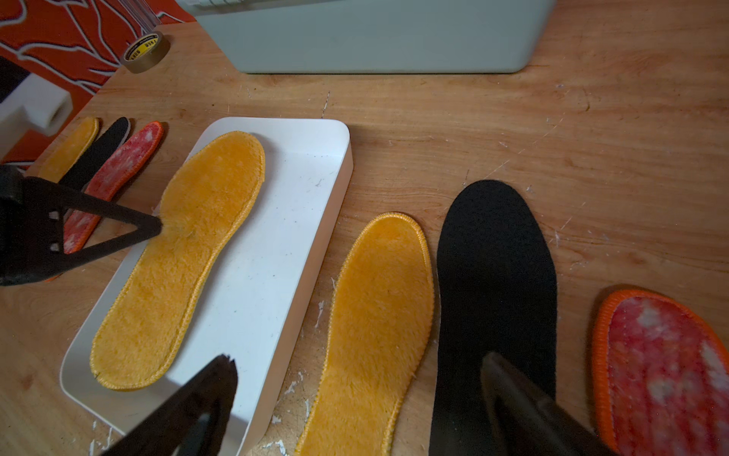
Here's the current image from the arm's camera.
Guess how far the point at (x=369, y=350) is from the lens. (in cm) 19
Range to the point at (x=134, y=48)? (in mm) 536
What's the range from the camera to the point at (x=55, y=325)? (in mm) 284
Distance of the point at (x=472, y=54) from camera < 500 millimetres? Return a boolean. true
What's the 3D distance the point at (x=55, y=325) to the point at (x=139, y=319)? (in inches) 6
